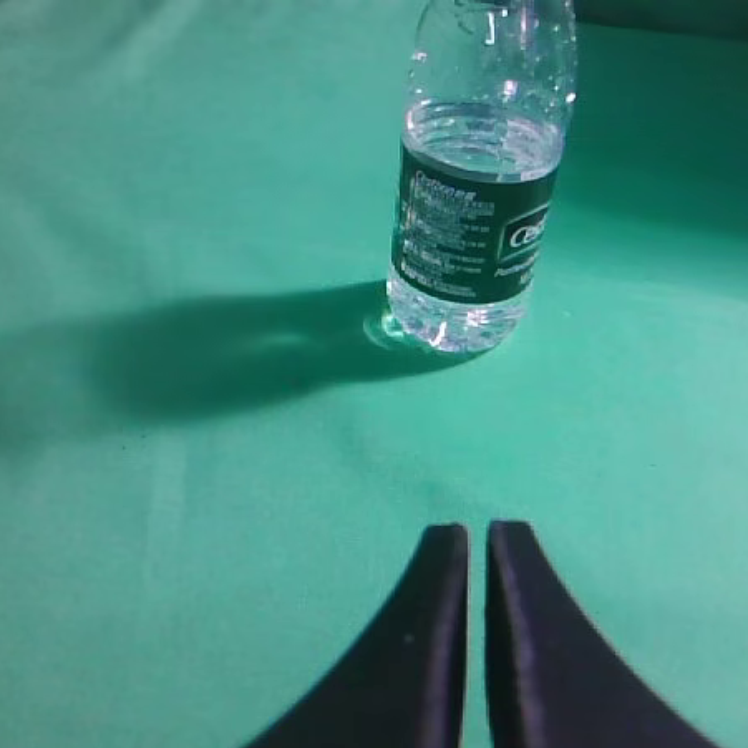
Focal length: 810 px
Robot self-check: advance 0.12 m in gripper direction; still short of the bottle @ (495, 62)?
Yes
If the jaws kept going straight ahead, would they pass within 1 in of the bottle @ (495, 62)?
No
